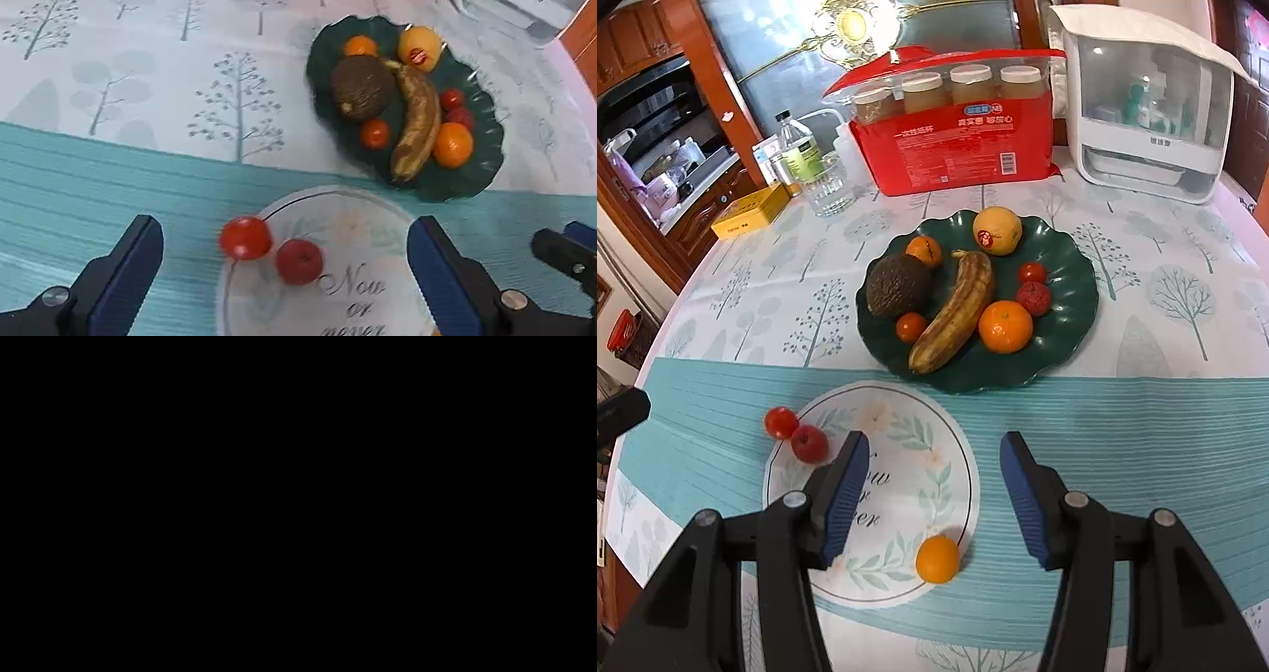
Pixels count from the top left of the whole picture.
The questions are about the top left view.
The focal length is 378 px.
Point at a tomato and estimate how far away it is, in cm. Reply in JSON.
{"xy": [244, 238], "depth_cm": 24.7}
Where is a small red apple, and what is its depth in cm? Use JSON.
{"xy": [299, 260], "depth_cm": 24.7}
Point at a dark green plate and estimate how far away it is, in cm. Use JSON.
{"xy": [482, 163], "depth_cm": 35.6}
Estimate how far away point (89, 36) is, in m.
0.348
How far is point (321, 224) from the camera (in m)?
0.297
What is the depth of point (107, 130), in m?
0.295
